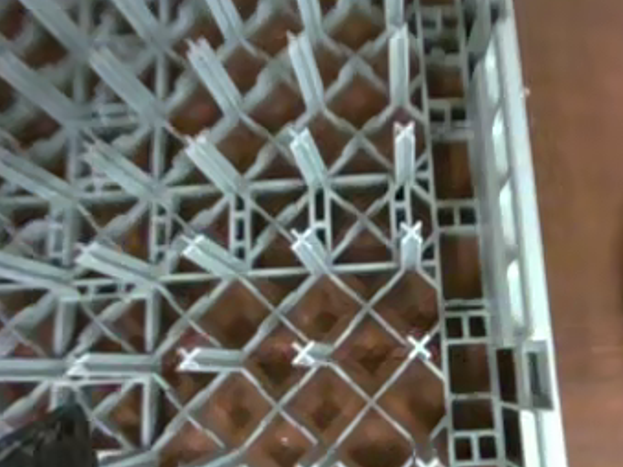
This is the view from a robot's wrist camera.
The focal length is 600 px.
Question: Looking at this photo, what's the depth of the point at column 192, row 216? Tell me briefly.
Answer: 39.2 cm from the camera.

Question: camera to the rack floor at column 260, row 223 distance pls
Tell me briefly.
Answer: Roughly 38.3 cm from the viewpoint.

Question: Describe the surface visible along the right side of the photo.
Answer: It is a plain, reddish-brown surface.

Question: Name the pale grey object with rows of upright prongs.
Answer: It looks like a plastic dish rack, of the kind used in a dishwasher.

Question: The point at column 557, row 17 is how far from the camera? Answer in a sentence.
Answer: It's roughly 39.2 cm from the lens.

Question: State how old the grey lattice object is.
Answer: I can't tell its age from the photo.

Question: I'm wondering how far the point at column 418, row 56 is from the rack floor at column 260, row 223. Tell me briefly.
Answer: About 15.0 cm.

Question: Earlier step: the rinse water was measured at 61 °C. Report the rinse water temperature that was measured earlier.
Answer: 61 °C

